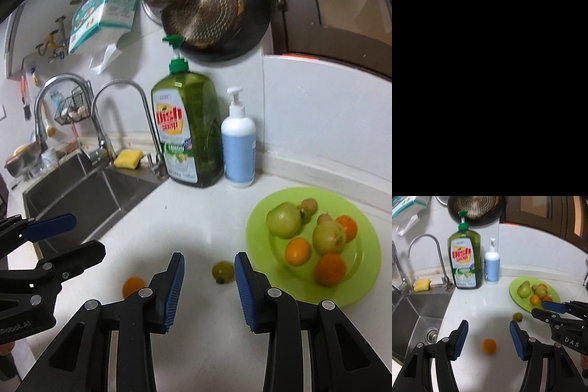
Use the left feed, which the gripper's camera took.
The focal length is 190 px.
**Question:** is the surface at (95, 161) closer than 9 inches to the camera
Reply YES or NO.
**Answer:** NO

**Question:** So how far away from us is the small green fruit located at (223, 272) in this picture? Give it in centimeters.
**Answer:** 20.1 centimeters

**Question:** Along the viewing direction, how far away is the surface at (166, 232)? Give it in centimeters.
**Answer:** 29.5 centimeters

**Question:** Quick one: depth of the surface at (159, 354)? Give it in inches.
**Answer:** 5.8 inches

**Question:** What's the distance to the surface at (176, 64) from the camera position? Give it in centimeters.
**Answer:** 25.8 centimeters

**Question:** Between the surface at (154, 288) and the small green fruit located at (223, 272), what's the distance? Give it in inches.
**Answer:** 5.4 inches

